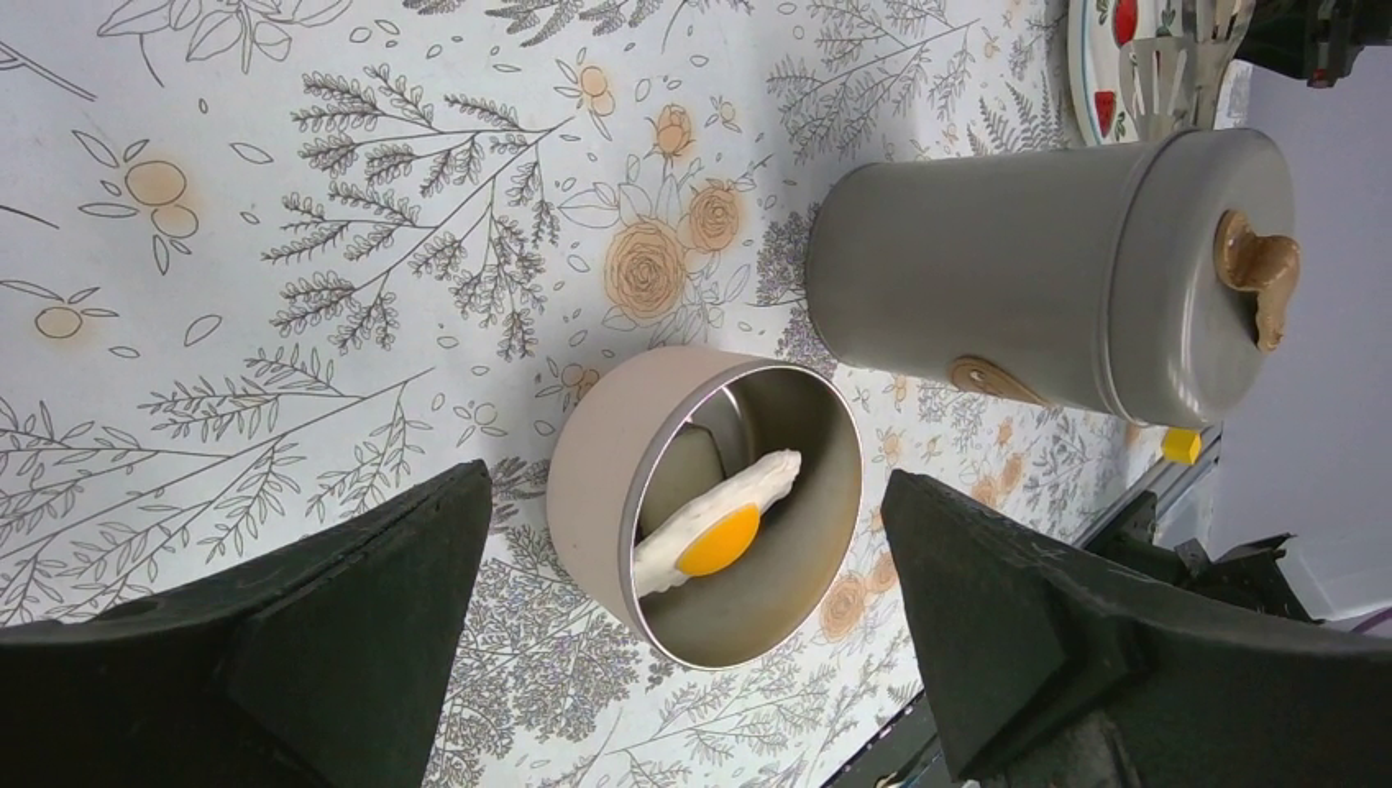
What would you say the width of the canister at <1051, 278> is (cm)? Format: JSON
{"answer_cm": 9.8}
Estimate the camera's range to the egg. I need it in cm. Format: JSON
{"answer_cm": 25.9}
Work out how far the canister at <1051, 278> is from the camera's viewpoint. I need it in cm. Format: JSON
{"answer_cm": 24.7}
